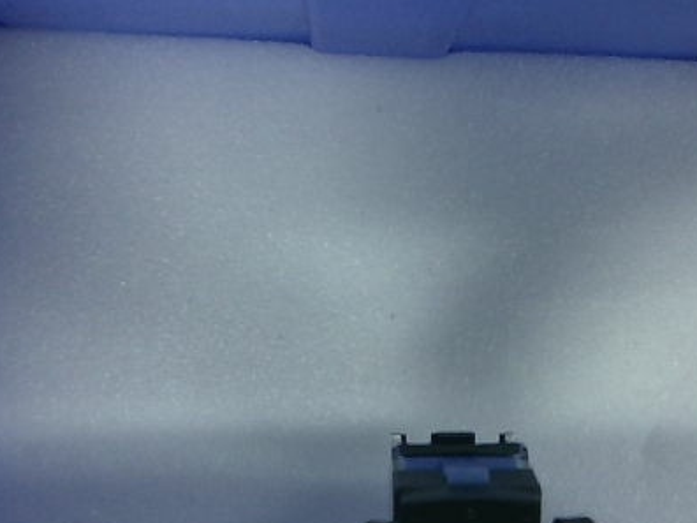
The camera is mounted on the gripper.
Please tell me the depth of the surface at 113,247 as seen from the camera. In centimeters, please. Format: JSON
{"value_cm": 22.8}
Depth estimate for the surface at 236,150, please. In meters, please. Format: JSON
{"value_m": 0.226}
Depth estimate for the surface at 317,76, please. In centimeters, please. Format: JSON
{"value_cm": 22.4}
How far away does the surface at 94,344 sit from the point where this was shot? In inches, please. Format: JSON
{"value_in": 9.1}
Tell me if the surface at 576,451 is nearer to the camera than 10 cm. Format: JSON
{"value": false}
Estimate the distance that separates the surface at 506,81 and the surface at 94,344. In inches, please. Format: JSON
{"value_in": 5.3}
